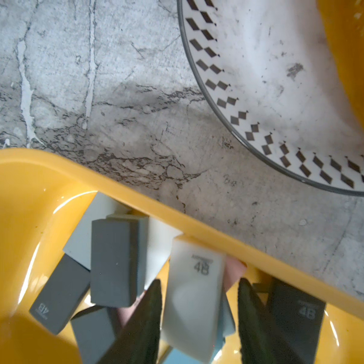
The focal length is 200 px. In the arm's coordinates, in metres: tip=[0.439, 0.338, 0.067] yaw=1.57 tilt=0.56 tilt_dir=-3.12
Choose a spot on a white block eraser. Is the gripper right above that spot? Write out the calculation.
White block eraser: pixel (194, 309)
Where the gripper would land: (202, 293)
Offset right in the image ≈ -0.004 m
Offset up in the image ≈ -0.007 m
Image right, in the arm's axes = (cos(yaw), sin(yaw)) = (cos(1.57), sin(1.57)) = (0.001, 1.000)
Image up, in the arm's axes = (-sin(yaw), cos(yaw)) = (-1.000, 0.001)
Move = offset right · image right + offset up · image up = -0.004 · (0.001, 1.000) + (-0.007) · (-1.000, 0.001) = (0.007, -0.004) m
Target = tip + move = (0.439, 0.338) + (0.007, -0.004) = (0.446, 0.334) m
Length of the move = √(0.007² + (-0.004)²) = 0.008 m
Lined up (within 0.02 m)? 0.008 < 0.02, so yes
